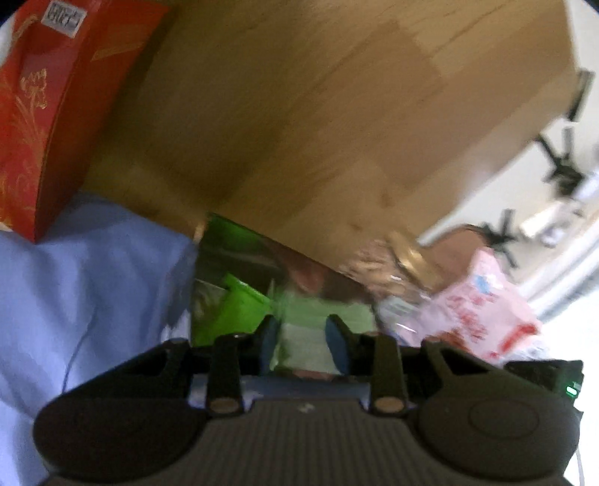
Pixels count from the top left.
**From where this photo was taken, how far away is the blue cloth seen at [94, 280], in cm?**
16.8 centimeters.

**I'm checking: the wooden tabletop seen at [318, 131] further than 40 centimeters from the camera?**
No.

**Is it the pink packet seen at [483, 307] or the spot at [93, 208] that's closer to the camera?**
The spot at [93, 208].

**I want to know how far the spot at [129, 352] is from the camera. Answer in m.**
0.162 meters.

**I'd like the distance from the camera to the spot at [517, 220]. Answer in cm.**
38.0 centimeters.

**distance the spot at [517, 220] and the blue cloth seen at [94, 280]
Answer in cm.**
57.6 centimeters.

